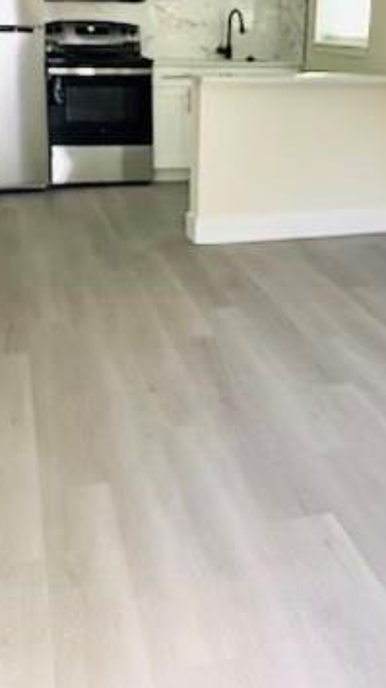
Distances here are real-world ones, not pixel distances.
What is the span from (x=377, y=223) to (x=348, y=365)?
2.00m

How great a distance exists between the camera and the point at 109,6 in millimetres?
5836

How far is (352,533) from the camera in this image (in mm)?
2037

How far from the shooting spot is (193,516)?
2102 mm

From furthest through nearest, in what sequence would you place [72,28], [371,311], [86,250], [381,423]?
[72,28] > [86,250] > [371,311] > [381,423]

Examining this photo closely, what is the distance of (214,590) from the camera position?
1844mm

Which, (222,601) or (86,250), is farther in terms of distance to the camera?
(86,250)

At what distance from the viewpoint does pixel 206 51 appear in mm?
6137

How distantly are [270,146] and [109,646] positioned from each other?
125 inches

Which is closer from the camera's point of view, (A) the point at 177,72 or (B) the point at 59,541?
(B) the point at 59,541

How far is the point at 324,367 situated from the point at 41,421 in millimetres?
1033

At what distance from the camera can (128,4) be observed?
5.85m

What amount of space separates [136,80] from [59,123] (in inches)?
24.8

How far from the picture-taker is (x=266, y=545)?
1.99m

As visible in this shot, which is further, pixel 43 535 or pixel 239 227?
pixel 239 227

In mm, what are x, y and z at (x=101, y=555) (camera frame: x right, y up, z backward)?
(-211, -489, -1961)

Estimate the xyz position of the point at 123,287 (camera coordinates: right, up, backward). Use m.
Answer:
(-0.32, 0.26, -3.68)

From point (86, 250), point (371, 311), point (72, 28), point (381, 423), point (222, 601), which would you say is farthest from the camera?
point (72, 28)

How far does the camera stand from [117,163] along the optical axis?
5.72m

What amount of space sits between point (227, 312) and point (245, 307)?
11 cm

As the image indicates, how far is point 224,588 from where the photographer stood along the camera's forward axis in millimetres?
1850

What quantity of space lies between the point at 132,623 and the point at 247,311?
1.86m

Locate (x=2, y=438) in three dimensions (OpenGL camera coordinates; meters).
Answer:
(-0.56, -0.28, -2.46)
